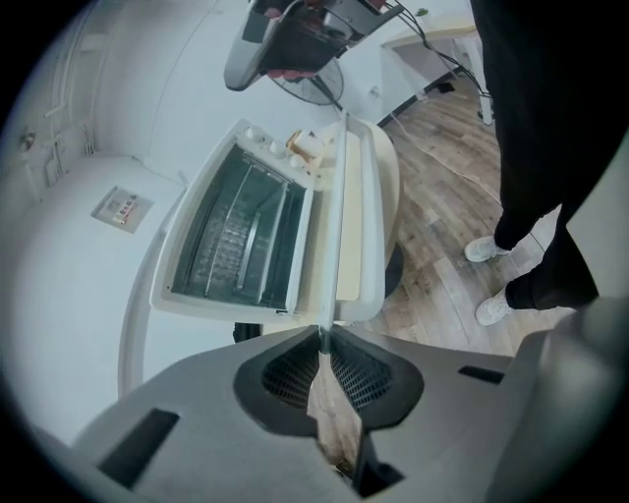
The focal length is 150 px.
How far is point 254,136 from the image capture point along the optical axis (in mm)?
269

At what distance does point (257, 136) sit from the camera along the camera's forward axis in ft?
0.899

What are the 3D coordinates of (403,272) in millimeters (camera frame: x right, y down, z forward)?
(545, 135, 871)

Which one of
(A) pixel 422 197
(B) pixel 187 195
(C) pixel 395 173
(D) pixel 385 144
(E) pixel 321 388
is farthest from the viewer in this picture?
(E) pixel 321 388

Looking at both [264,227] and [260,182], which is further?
[264,227]

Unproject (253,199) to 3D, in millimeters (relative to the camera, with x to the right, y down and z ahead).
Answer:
(-209, -166, 440)

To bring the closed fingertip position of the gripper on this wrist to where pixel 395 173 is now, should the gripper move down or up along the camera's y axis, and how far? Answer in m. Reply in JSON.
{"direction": "up", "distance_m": 0.198}

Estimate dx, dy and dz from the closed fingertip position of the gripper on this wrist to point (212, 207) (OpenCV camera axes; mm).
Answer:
(-243, -151, 173)

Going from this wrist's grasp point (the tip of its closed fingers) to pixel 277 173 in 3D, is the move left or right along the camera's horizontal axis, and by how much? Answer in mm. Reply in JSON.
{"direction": "left", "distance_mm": 111}

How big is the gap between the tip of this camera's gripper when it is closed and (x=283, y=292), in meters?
0.223

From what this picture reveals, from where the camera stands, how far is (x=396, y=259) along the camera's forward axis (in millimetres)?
883

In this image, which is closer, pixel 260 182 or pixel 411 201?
pixel 260 182

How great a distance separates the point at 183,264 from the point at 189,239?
4.4 cm

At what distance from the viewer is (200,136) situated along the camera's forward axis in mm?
999

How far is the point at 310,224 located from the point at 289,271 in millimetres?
136

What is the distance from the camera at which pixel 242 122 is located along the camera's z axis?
261mm

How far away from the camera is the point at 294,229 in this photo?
1.206 ft

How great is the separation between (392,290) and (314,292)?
0.765 meters

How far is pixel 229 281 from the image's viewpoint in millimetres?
417

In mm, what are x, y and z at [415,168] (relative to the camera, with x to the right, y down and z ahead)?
(766, -659, 962)

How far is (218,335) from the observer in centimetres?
106.6

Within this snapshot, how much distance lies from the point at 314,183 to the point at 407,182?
977 mm

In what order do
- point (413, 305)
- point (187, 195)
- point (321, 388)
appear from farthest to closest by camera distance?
point (321, 388) > point (413, 305) > point (187, 195)

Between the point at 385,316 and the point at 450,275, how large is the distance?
1.526ft

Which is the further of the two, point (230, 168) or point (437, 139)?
point (437, 139)

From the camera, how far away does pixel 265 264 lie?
0.991 feet

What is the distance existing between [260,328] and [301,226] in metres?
0.342
